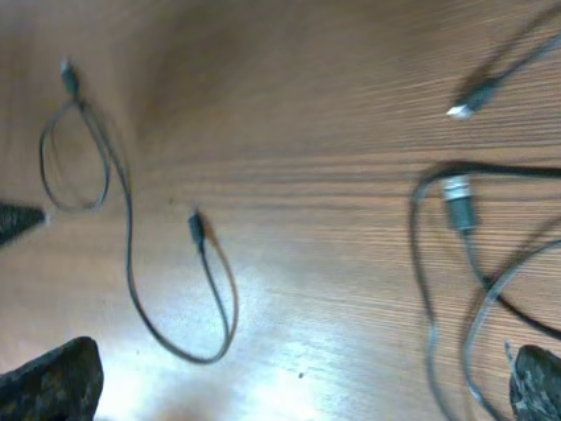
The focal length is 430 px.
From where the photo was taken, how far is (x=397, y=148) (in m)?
0.26

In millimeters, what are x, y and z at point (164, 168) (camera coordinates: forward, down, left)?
(411, -40, 108)

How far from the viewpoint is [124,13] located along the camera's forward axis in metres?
0.41

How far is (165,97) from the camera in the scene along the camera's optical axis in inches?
15.38

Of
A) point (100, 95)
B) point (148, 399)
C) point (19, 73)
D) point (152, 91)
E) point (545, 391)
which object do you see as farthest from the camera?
point (19, 73)

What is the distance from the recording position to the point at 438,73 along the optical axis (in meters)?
0.23

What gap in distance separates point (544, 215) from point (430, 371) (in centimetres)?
12.4

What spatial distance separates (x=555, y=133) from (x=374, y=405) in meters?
0.22

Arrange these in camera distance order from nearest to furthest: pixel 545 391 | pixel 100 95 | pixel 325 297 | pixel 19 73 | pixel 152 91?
pixel 545 391 → pixel 325 297 → pixel 152 91 → pixel 100 95 → pixel 19 73

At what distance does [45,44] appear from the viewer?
0.52 m

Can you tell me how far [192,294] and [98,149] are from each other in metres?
0.20

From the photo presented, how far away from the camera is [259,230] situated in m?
0.35

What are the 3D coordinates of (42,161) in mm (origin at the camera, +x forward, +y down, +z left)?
(573, -63, 306)

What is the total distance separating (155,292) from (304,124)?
0.26 metres

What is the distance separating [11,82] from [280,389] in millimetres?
535

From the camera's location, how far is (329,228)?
0.991 feet

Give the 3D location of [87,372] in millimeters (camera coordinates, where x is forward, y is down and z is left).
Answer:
(93, 34, 40)

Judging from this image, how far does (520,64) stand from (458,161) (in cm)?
5.9

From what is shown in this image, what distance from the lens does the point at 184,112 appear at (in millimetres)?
379

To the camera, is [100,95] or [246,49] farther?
[100,95]

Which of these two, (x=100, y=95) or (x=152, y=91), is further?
(x=100, y=95)

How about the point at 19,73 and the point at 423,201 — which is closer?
the point at 423,201

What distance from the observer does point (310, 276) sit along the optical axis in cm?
32.1
